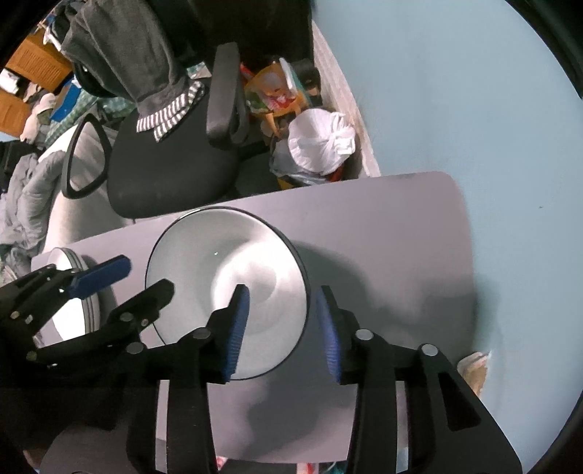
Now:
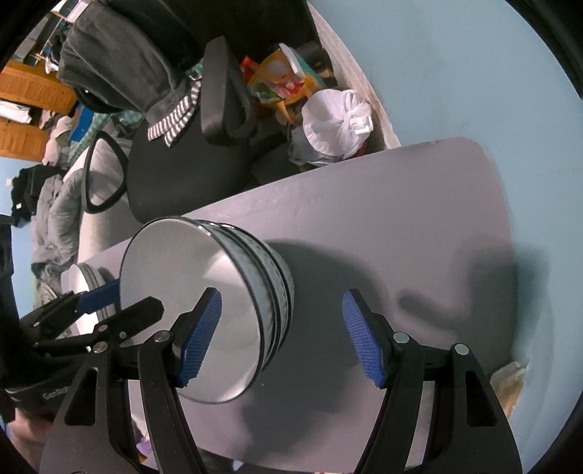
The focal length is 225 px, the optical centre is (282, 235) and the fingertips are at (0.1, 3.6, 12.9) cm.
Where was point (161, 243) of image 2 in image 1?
[193, 233]
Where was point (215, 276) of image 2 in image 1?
[233, 271]
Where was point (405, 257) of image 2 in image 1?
[387, 267]
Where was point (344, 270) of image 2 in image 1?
[339, 275]
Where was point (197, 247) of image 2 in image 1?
[224, 240]
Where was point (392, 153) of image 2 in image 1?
[379, 179]
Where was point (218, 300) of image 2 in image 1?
[248, 297]
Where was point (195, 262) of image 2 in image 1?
[217, 256]
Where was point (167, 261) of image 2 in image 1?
[194, 254]
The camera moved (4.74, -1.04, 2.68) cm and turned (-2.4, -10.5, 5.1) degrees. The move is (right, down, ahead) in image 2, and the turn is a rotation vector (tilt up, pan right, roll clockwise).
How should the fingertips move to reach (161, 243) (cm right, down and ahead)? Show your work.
Same point in image 1: (193, 233)
Lens distortion: too large to triangulate
Estimated depth ≈ 13.7 cm
Right of the camera ≈ -8.2 cm
Down from the camera ≈ 0.5 cm
Offset = (right, down, depth) - fingertips = (-8.2, 0.5, 13.7) - (0.1, 3.6, 12.9) = (-8.3, -3.1, 0.8) cm
Between the fingers? no
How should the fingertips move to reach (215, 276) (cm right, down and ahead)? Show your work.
Same point in image 1: (233, 271)
Lens distortion: small
With the camera's turn undone = (233, 271) rotated by (2.4, 10.5, -5.1) degrees = (278, 263)
Shift in x = 278 - 215 = 63 px
Pixels from centre = 278 - 282 = -4 px
Depth = (focal length * move right - pixels from centre * move ahead) / shift = (225 * 4.74 - (-4) * 2.68) / 63 = (1066.5 - (-10.72)) / 63 = 1077.22 / 63 = 17.1 cm
Right of the camera ≈ -5.3 cm
Down from the camera ≈ 3.3 cm
Offset = (right, down, depth) - fingertips = (-5.3, 3.3, 17.1) - (0.1, 3.6, 12.9) = (-5.4, -0.3, 4.2) cm
Between the fingers? no
